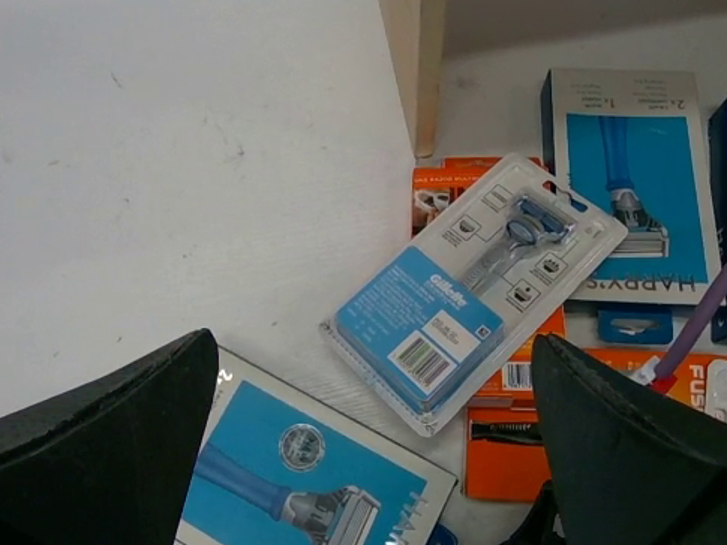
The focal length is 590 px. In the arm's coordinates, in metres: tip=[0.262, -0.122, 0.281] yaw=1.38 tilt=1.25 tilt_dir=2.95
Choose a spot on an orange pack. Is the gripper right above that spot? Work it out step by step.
Orange pack: at (519, 433)
Going straight down, the gripper lands at: (392, 439)
Offset right in the image ~ 0.080 m
Offset up in the image ~ 0.002 m
Image right, in the arm's axes = (cos(yaw), sin(yaw)) = (cos(1.38), sin(1.38)) = (0.190, 0.982)
Image up, in the arm's axes = (-sin(yaw), cos(yaw)) = (-0.982, 0.190)
Move = offset right * image right + offset up * image up = 0.080 * (0.190, 0.982) + 0.002 * (-0.982, 0.190) = (0.013, 0.079) m
New position = tip + move = (0.262, -0.122) + (0.013, 0.079) = (0.275, -0.043) m
Distance to move = sqrt(0.013**2 + 0.079**2) = 0.080 m
Lined up (within 0.02 m)? 0.080 >= 0.02, so no
